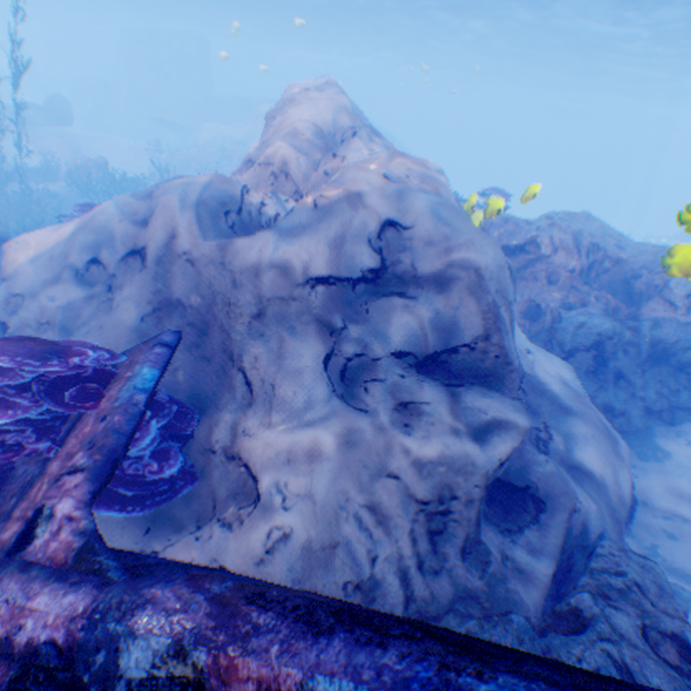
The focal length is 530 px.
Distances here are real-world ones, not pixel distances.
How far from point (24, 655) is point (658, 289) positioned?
1137 centimetres

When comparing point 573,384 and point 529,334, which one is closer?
point 573,384

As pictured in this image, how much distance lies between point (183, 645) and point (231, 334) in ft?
12.7

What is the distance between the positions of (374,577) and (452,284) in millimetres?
3042

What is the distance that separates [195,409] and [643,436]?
309 inches

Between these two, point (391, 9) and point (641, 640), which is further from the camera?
point (391, 9)

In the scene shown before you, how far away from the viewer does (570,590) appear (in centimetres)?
419

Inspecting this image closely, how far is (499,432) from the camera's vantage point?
16.9 ft

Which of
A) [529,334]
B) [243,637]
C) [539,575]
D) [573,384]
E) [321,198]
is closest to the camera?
[243,637]

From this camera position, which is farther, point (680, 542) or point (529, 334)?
point (529, 334)

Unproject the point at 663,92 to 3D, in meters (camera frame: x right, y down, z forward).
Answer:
(28.88, -23.06, 51.98)

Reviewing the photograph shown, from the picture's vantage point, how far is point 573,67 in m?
46.6

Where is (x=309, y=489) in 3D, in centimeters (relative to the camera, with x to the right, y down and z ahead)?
(-32, 125, 453)

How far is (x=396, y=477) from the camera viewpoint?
482cm

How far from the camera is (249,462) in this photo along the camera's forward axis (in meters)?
4.92

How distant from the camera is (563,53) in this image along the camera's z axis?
42125 millimetres

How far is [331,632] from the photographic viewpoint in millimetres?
1992

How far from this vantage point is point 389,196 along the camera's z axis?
6.20 meters

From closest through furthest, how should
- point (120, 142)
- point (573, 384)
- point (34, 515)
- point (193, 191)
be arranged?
1. point (34, 515)
2. point (193, 191)
3. point (573, 384)
4. point (120, 142)

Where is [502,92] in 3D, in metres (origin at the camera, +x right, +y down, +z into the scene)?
(19.20, -31.35, 69.13)

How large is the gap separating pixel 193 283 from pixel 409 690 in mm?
5571

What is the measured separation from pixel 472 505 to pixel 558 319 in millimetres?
6401

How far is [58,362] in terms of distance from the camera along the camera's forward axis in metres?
4.41
